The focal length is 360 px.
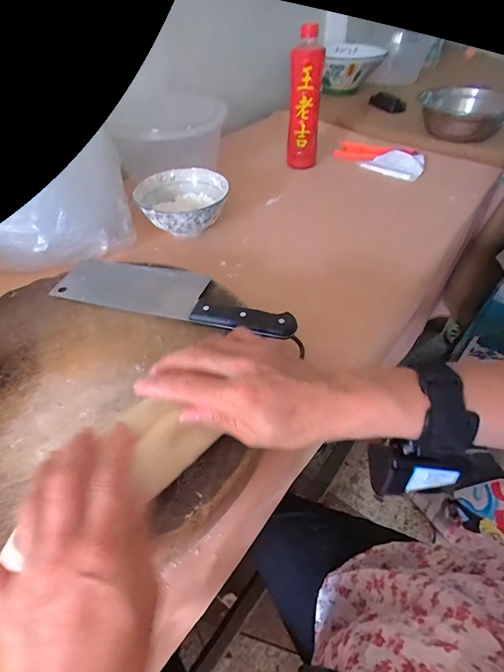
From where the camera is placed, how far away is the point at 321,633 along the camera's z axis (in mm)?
399

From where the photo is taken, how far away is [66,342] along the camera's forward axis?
0.38 meters

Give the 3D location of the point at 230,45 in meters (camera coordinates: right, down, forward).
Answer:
(-0.047, -0.651, 0.816)

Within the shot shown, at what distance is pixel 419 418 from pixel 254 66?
86.1 centimetres

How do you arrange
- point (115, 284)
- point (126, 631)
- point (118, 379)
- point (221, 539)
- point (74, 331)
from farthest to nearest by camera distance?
point (115, 284), point (74, 331), point (118, 379), point (221, 539), point (126, 631)

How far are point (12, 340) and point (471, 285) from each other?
0.93 m

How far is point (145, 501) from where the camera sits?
0.24 metres

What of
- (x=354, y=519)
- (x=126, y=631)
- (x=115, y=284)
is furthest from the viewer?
(x=354, y=519)

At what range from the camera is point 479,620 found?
24.6cm

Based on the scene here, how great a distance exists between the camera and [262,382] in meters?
0.25

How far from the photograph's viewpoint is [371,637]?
26.9 cm

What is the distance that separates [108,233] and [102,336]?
226 mm

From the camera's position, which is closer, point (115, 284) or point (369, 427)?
point (369, 427)

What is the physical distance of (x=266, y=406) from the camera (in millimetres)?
246

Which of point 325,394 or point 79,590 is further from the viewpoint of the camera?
point 325,394

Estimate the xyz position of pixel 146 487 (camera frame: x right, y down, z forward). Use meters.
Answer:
(-0.071, 0.102, 0.245)

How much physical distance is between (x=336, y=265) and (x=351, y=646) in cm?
88.1

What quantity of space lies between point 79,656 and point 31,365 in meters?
0.28

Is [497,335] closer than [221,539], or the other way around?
[221,539]

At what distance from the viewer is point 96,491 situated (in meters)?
0.21

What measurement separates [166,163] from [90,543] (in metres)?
0.72

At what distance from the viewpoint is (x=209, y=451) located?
0.978 ft

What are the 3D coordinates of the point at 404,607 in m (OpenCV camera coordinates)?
(0.130, 0.231, 0.310)
